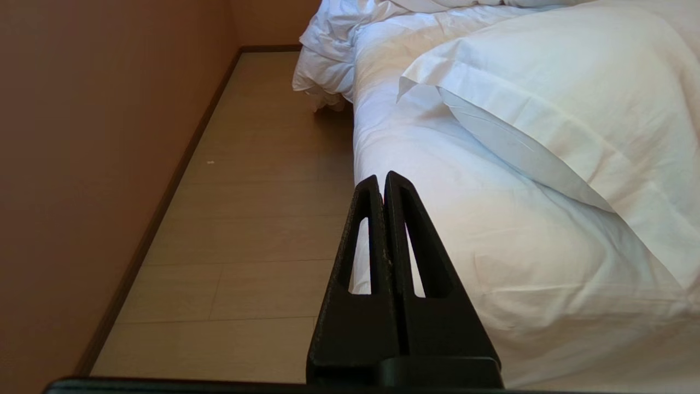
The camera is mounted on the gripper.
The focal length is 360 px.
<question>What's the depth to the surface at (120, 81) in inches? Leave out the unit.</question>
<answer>35.5</answer>
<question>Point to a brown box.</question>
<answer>Can't see any brown box</answer>
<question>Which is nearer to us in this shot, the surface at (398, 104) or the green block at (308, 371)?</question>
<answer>Not visible</answer>
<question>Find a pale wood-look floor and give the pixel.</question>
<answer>(246, 219)</answer>
